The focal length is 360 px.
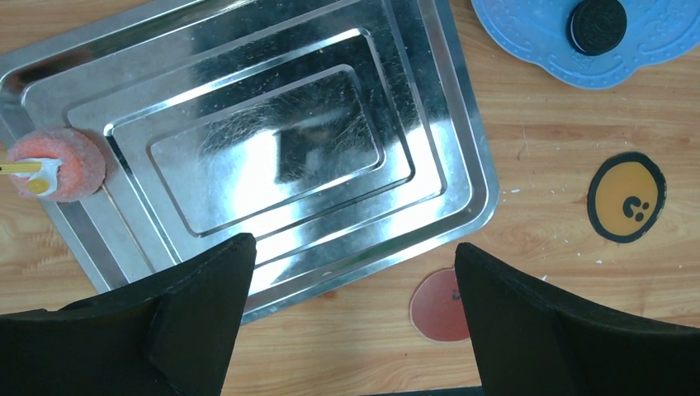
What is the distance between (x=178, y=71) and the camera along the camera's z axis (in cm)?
27.0

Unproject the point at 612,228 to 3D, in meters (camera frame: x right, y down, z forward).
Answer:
(0.255, 0.026, 0.350)

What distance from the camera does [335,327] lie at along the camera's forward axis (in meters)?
0.34

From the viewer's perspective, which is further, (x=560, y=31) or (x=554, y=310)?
(x=560, y=31)

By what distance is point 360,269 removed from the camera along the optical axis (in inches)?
12.63

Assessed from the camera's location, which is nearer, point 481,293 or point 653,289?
point 481,293

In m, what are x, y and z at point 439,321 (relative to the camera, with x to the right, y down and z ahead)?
(0.082, 0.118, 0.350)

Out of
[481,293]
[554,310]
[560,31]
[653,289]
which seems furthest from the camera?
[653,289]

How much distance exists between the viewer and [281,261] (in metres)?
0.32

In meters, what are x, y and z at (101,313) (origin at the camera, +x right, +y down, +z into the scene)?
(-0.047, 0.021, 0.065)

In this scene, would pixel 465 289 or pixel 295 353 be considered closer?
pixel 465 289

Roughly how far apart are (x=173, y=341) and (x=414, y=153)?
254 millimetres

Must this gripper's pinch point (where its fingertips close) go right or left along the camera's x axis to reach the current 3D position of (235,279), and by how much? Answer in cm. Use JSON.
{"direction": "left", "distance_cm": 4.2}

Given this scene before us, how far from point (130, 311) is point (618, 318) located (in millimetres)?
99

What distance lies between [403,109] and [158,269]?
0.816 ft

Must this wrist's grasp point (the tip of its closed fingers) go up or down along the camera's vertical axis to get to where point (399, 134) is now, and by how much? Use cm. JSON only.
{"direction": "up", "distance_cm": 7.5}

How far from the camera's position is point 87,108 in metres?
0.27

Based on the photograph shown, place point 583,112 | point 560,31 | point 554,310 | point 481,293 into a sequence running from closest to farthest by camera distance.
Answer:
1. point 554,310
2. point 481,293
3. point 560,31
4. point 583,112

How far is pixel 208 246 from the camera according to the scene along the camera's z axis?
30.4 centimetres

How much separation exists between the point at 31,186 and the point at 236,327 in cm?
21.1

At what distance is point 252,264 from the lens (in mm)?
146

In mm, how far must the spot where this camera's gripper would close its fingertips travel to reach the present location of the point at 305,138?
166

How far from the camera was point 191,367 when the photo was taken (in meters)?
0.09

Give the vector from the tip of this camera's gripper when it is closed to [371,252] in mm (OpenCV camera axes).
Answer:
(14, 28, 174)

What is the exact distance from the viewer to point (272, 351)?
0.34 metres

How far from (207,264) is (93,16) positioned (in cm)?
25.9

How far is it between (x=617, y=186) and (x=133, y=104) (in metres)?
0.43
